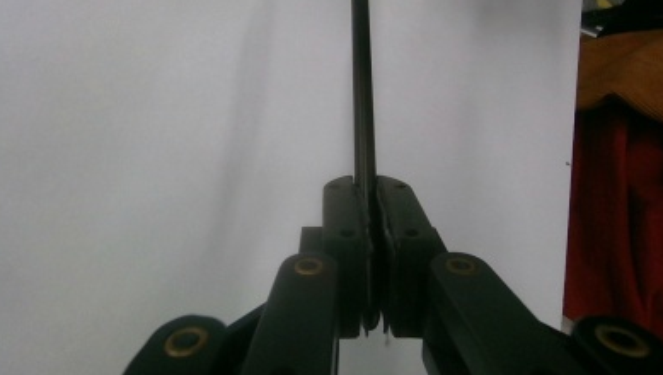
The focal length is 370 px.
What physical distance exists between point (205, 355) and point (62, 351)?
108mm

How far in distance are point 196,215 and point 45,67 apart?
3.72 inches

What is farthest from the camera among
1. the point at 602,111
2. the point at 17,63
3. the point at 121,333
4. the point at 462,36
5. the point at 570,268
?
the point at 602,111

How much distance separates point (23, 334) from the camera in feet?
0.413

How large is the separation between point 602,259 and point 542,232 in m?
0.094

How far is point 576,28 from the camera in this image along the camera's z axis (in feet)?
0.751

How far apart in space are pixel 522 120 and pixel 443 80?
4.7cm

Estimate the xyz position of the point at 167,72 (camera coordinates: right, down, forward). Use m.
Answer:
(-0.075, -0.053, 0.168)

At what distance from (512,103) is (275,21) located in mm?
134

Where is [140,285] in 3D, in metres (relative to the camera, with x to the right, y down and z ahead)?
(-0.072, 0.037, 0.138)

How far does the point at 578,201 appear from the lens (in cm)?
25.9

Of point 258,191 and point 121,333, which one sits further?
point 258,191

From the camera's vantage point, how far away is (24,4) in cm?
16.5

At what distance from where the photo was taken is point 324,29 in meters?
0.193

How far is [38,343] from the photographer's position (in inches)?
4.97

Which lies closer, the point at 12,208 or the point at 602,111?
the point at 12,208

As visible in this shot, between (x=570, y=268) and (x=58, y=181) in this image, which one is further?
(x=570, y=268)

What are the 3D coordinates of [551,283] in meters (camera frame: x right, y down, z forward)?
(0.101, 0.044, 0.170)

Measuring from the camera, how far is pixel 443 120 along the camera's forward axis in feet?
0.617

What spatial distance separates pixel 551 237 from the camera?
0.178 m

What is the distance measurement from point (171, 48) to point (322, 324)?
0.162 meters

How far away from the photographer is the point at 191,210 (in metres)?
0.150

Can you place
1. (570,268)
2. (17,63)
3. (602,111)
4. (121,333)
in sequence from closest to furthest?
(121,333) → (17,63) → (570,268) → (602,111)
